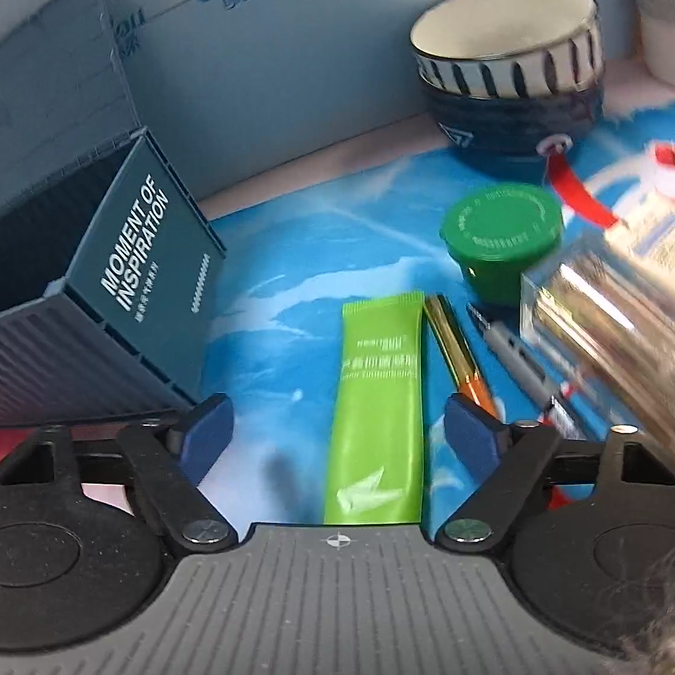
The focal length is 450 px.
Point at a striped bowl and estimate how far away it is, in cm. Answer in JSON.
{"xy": [510, 78], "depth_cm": 18.1}
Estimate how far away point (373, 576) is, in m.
0.048
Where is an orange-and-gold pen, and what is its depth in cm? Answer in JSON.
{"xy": [457, 353], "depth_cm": 16.8}
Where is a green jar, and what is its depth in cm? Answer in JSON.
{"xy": [501, 239], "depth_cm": 15.4}
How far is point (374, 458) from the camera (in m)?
0.147
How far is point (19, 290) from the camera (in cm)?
26.8
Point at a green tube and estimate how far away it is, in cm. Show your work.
Location: (379, 406)
Endpoints: (334, 407), (423, 408)
Size in the image = sqrt((423 - 334)^2 + (408 - 407)^2) = 89 px
Physical size ≈ 3.4 cm
Distance = focal length * physical size / size in the image = 450 * 3.4 / 89 = 17.2 cm
